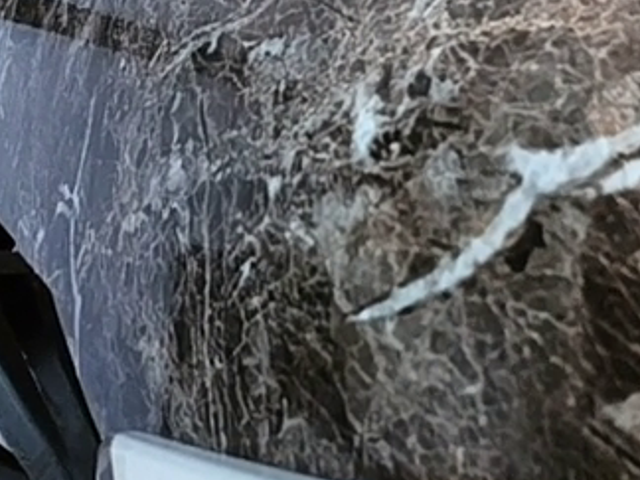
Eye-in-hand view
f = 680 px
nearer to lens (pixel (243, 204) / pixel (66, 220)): Pixel (243, 204).
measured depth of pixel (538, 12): 4.1 inches.
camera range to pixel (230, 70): 7.1 inches.
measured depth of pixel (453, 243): 4.4 inches.
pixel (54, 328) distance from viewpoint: 7.5 inches.
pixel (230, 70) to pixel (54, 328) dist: 3.6 inches.
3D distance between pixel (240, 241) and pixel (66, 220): 5.4 inches.
